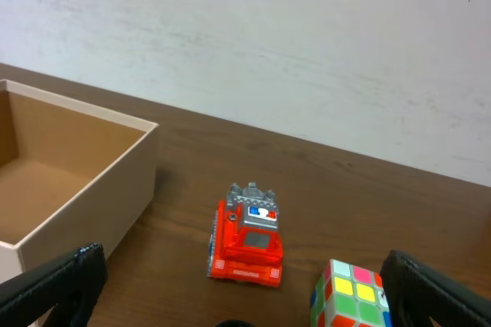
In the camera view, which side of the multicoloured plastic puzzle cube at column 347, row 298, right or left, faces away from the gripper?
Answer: right
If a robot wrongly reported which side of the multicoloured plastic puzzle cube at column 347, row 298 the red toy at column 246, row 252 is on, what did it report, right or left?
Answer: right
